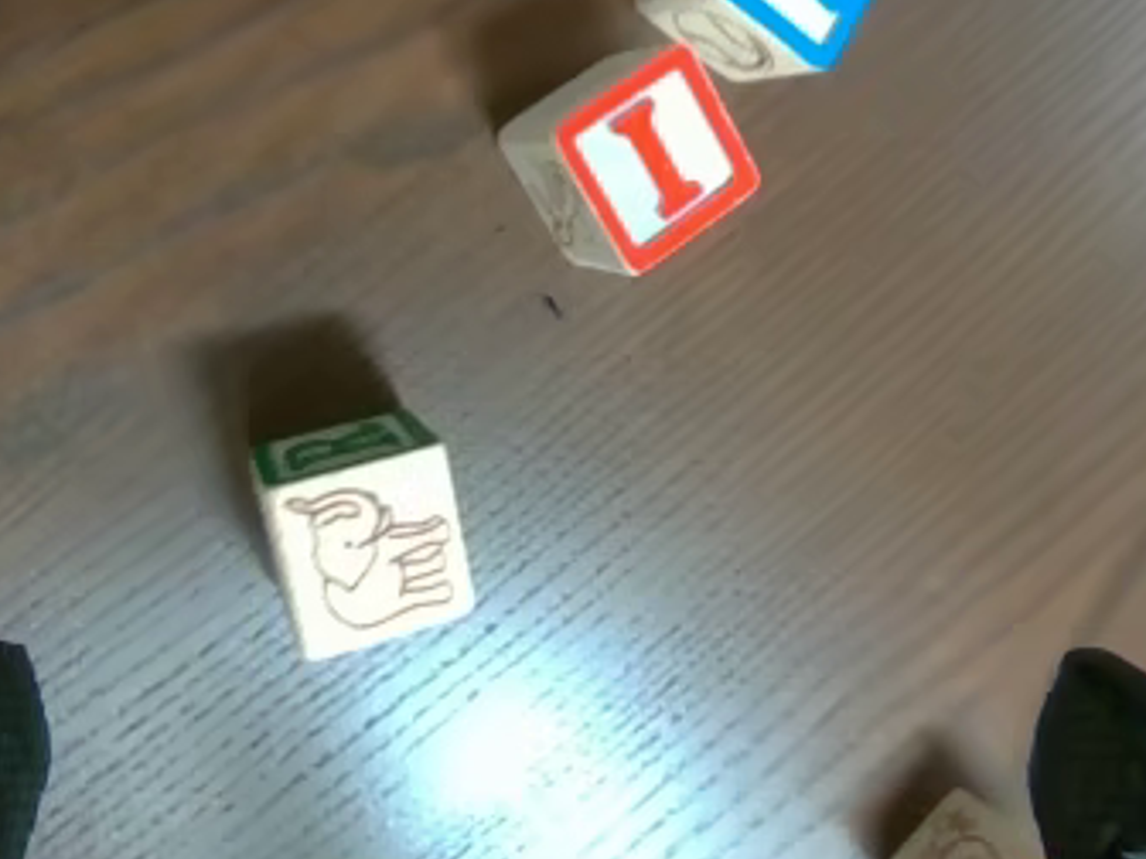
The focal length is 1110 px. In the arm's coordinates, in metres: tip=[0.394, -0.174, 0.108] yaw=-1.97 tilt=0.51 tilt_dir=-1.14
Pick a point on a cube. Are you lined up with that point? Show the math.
Cube: pixel (353, 478)
Spot straight below the gripper: (329, 479)
Gap right in the image ≈ 0.003 m
Gap up in the image ≈ 0.000 m
Image right, in the arm's axes = (cos(yaw), sin(yaw)) = (cos(-1.97), sin(-1.97)) = (-0.389, -0.921)
Image up, in the arm's axes = (-sin(yaw), cos(yaw)) = (0.921, -0.389)
Move = gap right × image right + gap up × image up = 0.003 × (-0.389, -0.921) + 0.000 × (0.921, -0.389) = (-0.001, -0.003) m
Goal = tip + move = (0.394, -0.174) + (-0.001, -0.003) = (0.393, -0.177) m
Distance to move = √((-0.001)² + (-0.003)²) = 0.003 m
Lined up (within 0.02 m)? 0.003 < 0.02, so yes
